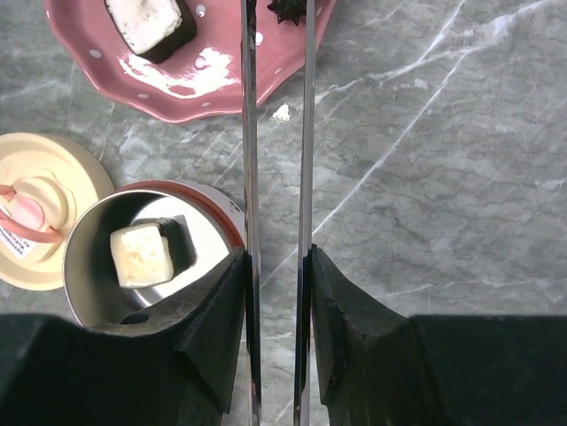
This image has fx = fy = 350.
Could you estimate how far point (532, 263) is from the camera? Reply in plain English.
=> Point (532, 263) appears at a camera distance of 23.0 cm.
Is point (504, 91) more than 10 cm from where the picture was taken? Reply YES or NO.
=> YES
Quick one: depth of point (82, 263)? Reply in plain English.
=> The distance between the lens and point (82, 263) is 22.0 cm.
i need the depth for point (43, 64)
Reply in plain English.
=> Along the camera's viewing axis, point (43, 64) is 25.1 cm out.
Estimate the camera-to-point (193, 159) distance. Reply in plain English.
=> Looking through the camera, point (193, 159) is about 24.7 cm away.
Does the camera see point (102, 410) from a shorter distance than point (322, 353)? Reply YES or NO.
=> YES
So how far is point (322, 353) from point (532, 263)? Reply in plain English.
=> The distance of point (322, 353) from point (532, 263) is about 20.3 cm.
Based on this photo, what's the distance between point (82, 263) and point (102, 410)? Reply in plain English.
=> Going straight from point (82, 263) to point (102, 410) covers 20.6 cm.
